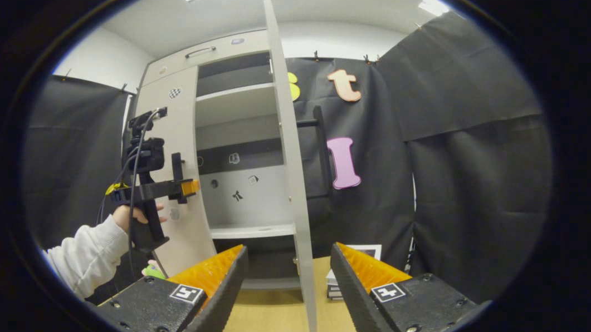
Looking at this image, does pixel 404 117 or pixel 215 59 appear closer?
pixel 215 59

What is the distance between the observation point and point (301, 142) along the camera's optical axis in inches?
20.33

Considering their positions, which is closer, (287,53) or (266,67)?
(266,67)

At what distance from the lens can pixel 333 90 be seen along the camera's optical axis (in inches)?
21.25

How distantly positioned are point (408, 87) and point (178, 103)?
619mm

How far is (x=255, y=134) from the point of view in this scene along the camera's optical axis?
397 millimetres

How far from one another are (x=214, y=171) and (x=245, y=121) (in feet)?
0.498

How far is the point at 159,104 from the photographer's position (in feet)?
0.694

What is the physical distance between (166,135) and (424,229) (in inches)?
30.06

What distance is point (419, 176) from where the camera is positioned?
0.488 metres

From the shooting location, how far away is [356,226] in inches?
20.35

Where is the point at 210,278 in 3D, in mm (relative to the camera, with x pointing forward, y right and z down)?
(78, -50, 76)

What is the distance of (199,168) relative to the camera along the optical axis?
38.2 cm

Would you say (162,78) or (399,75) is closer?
(162,78)

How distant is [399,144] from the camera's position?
52.5 centimetres

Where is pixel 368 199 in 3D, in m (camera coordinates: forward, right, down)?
(0.521, 0.232, 0.118)

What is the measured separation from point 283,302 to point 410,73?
2.575 feet

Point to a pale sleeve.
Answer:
(88, 254)
